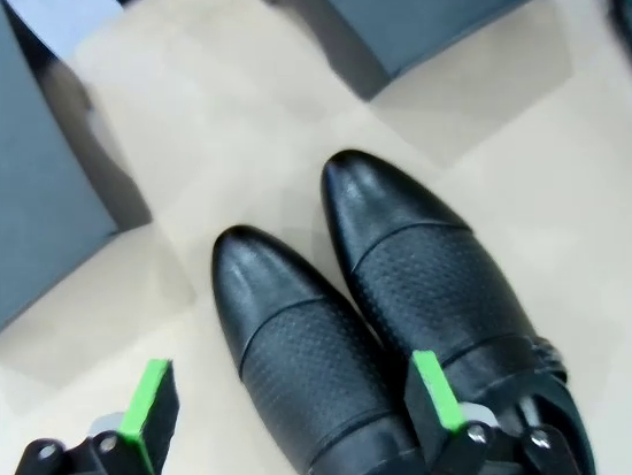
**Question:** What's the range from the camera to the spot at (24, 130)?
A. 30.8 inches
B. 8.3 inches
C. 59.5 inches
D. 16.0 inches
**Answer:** B. 8.3 inches

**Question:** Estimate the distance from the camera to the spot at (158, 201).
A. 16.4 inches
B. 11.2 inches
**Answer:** B. 11.2 inches

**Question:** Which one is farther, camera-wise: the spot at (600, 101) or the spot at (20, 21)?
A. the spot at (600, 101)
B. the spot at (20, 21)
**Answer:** A. the spot at (600, 101)

